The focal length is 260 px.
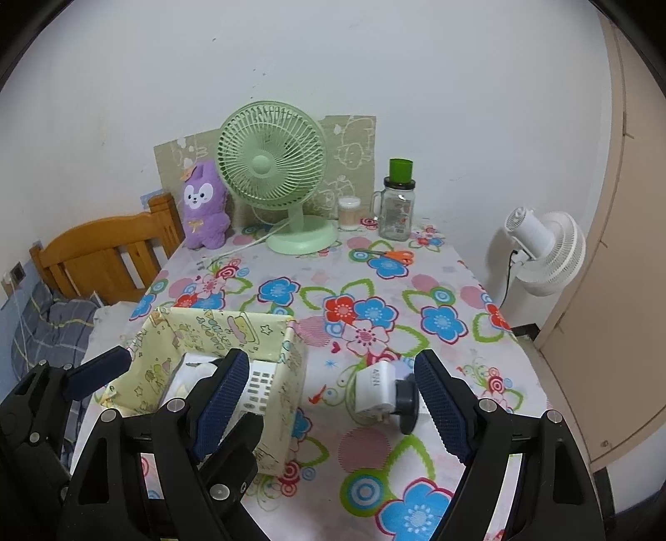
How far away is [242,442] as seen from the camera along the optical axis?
84 mm

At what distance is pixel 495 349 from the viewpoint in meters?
0.33

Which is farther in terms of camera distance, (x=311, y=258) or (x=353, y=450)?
(x=311, y=258)

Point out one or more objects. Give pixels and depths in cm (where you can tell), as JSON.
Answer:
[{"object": "purple plush", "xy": [206, 208], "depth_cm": 53.9}, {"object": "green desk fan", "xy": [275, 175], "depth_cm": 40.1}, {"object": "wooden chair", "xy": [108, 254]}, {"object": "white plug adapter", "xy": [381, 391], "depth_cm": 25.1}, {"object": "green lid", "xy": [400, 170], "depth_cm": 48.6}, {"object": "white fan", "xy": [541, 250], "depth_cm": 55.5}]

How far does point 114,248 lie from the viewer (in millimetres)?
636

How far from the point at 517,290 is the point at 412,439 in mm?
1020

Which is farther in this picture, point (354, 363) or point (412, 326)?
point (412, 326)

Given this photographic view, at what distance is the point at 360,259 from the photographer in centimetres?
52.3

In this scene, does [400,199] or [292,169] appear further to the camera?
[400,199]

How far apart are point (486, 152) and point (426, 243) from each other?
0.36 metres

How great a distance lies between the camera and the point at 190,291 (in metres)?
0.46

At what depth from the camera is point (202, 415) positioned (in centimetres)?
6.7

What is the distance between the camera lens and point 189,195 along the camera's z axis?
0.54 m

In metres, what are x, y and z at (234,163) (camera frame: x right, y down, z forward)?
(-0.171, -0.216, 0.395)

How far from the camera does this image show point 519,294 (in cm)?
94.1

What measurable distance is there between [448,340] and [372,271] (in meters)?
0.20

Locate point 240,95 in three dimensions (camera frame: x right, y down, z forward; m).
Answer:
(-0.216, -0.453, 0.462)

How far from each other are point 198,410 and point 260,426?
42mm
